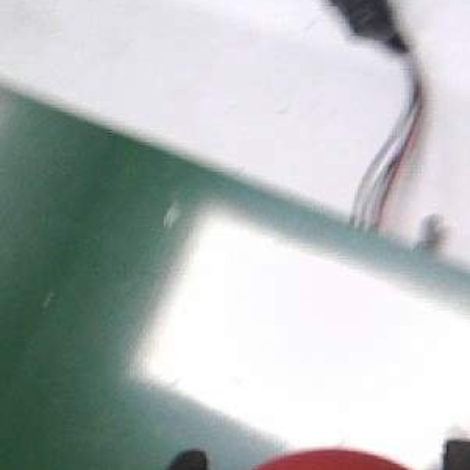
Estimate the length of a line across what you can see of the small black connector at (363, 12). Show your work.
Real size ≈ 1.7 cm
Edge pixels: (346, 22), (386, 1)
Apparent size = √((386 - 346)² + (22 - 1)²) = 45 px
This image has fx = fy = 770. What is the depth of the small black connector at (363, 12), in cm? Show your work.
Depth = focal length × real size / apparent size = 770 × 1.7 / 45 = 29.1 cm
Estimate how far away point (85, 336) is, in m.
0.218
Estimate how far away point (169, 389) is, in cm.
20.9
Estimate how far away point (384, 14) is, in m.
0.291
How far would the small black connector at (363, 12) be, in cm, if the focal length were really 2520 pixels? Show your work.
Depth = focal length × real size / apparent size = 2520 × 1.7 / 45 = 95.2 cm
